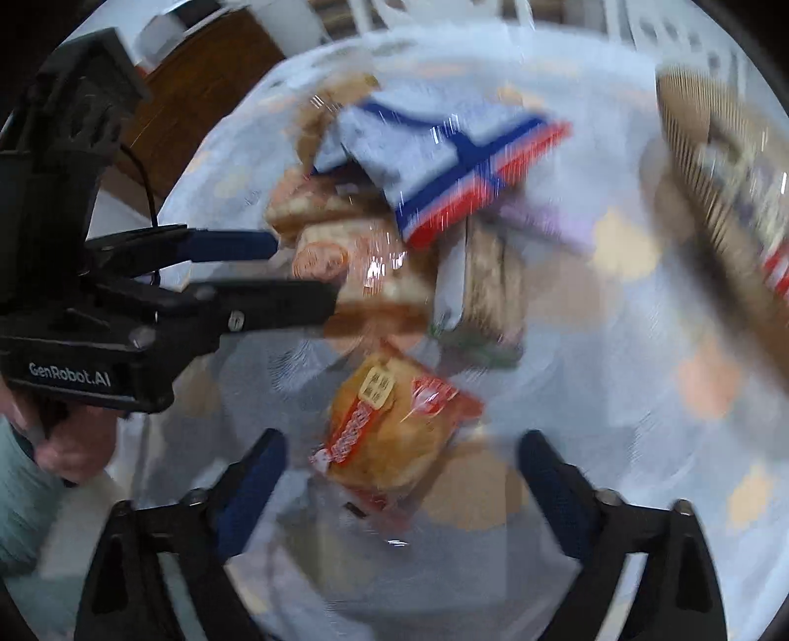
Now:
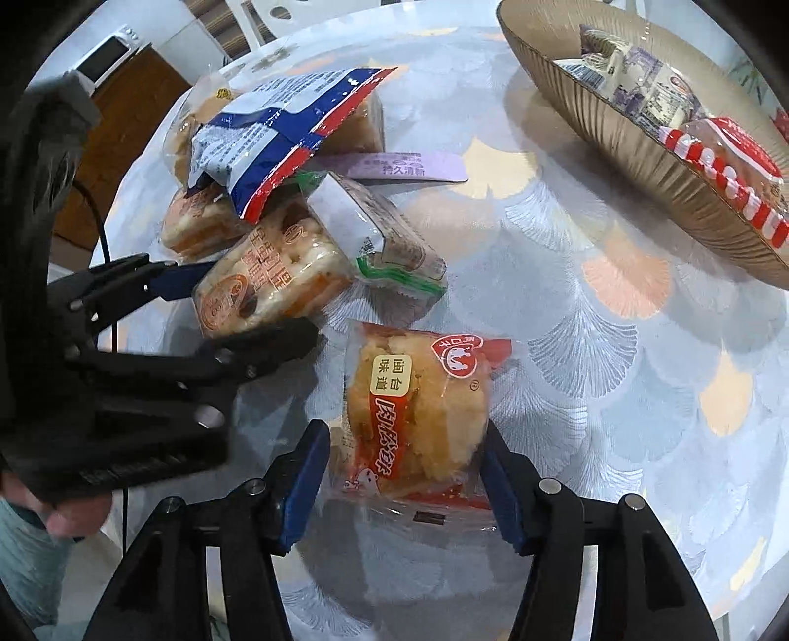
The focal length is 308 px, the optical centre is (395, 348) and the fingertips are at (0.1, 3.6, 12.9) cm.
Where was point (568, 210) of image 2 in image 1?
[676, 308]
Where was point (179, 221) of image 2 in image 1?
[292, 202]
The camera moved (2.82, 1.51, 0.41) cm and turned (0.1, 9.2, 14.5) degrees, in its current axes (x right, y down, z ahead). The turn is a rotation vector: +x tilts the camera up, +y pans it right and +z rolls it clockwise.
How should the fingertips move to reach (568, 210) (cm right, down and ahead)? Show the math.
Match in image 1: (676, 308)
Lens distortion: too large to triangulate
Depth ≈ 11.9 cm
Right of the camera ≈ 8.3 cm
Down from the camera ≈ -6.6 cm
Offset = (right, down, depth) - fingertips = (8.3, -6.6, 11.9) - (0.1, 3.6, 12.9) = (8.2, -10.2, -1.0) cm
Between the fingers? no
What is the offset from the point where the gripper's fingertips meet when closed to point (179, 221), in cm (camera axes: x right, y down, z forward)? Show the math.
Match in image 1: (292, 202)
Lens distortion: too large to triangulate
Depth ≈ 13.5 cm
Right of the camera ≈ -12.6 cm
Down from the camera ≈ -7.4 cm
Offset = (right, down, depth) - fingertips = (-12.6, -7.4, 13.5) - (0.1, 3.6, 12.9) = (-12.7, -11.0, 0.6) cm
Between the fingers? no
